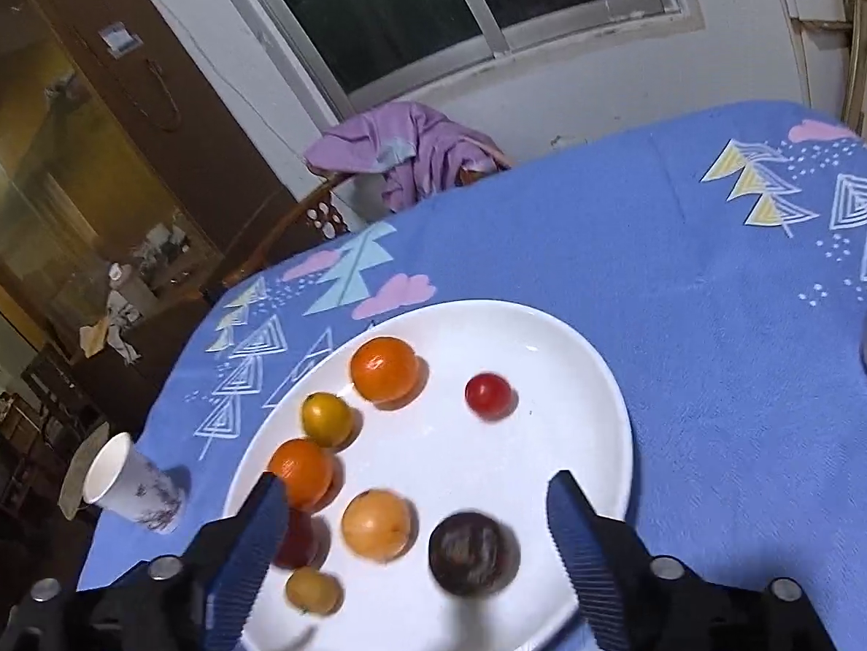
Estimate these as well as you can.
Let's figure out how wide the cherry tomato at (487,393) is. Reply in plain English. A gripper closing on the cherry tomato at (487,393) needs an opening of about 1.1 inches.
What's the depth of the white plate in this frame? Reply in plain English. In this image, the depth of the white plate is roughly 7.7 inches.
